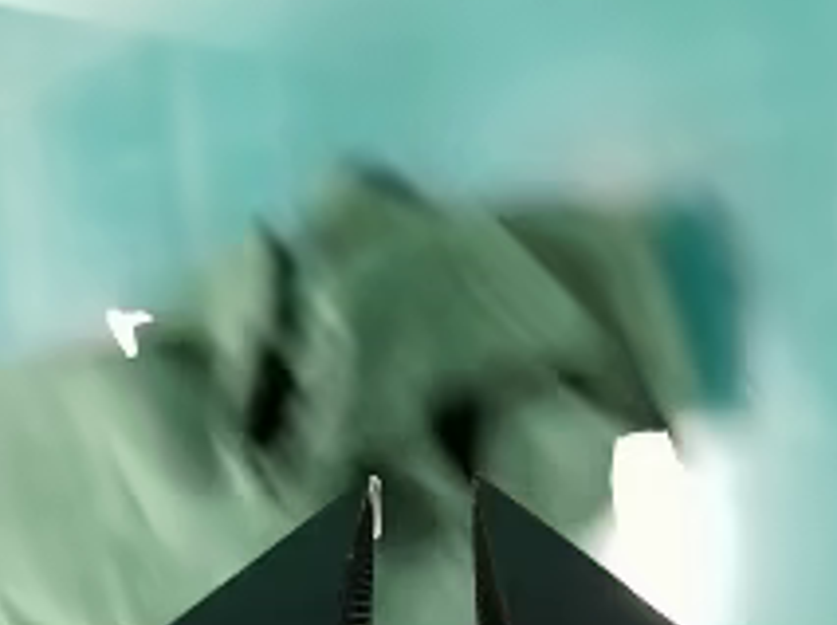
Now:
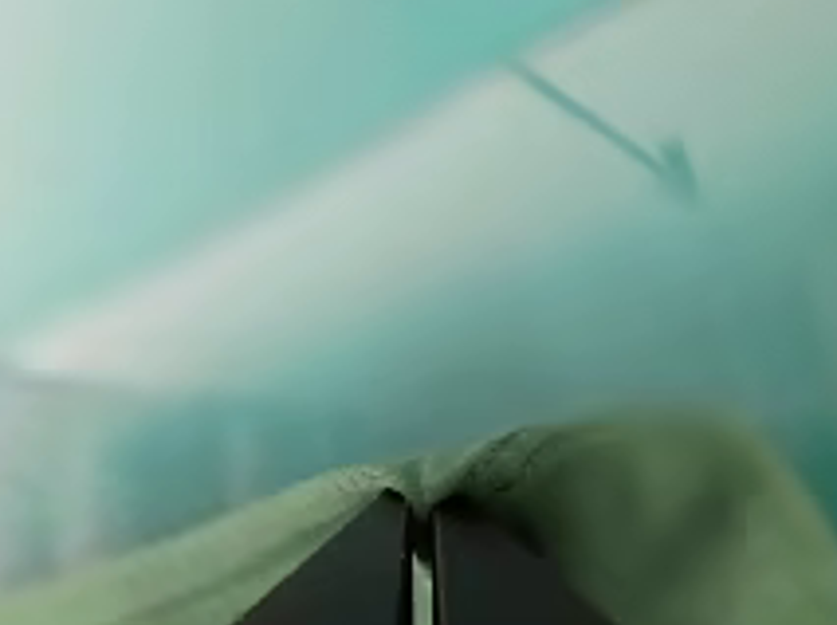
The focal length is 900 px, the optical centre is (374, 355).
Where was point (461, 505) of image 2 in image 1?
on the gripper
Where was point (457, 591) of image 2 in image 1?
on the gripper
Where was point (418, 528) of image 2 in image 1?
on the gripper
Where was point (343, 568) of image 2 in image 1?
on the gripper
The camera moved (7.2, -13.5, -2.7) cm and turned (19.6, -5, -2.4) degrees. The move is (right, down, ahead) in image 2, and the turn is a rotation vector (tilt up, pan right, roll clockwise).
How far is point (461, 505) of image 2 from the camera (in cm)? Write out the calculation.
Match in image 1: it moves with the camera, so can't triangulate
Depth ~ 15.3 cm
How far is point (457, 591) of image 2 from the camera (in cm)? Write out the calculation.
Match in image 1: it moves with the camera, so can't triangulate
Depth ~ 12.0 cm
